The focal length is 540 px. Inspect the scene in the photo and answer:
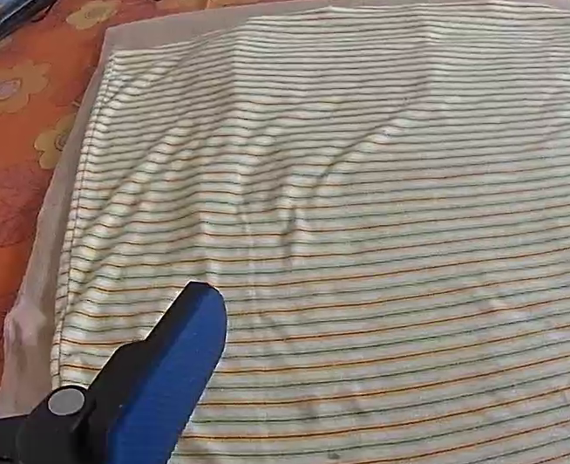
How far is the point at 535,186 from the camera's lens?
1.124ft

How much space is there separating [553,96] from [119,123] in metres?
0.36

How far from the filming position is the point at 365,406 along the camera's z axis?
0.26 m

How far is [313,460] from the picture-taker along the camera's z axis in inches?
9.86

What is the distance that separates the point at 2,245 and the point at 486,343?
0.34 m

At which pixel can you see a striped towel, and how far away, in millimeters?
(416, 224), 333 millimeters

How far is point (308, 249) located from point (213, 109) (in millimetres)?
152

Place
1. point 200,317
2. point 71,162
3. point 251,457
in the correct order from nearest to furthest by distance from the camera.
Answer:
point 200,317 < point 251,457 < point 71,162

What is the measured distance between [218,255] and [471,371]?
0.16 m

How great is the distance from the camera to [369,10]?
1.609 feet

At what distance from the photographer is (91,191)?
377 millimetres

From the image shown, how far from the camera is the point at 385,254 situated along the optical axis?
32.2 centimetres

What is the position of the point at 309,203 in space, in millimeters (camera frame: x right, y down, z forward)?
(16, -18, 350)

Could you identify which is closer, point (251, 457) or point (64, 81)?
point (251, 457)

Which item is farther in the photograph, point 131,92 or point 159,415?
point 131,92

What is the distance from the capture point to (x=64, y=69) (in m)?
0.52

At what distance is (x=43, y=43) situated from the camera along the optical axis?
56.1cm

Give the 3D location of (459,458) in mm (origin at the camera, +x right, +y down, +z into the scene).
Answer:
(79, 115, 240)
